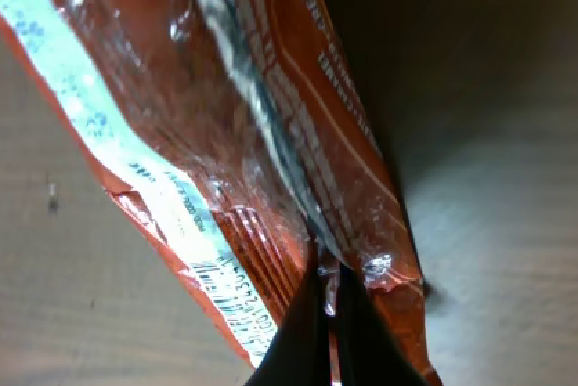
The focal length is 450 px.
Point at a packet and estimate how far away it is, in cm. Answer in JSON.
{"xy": [163, 24], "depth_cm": 6.3}
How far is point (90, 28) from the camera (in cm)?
6.2
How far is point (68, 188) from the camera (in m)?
0.10
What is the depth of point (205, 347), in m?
0.14
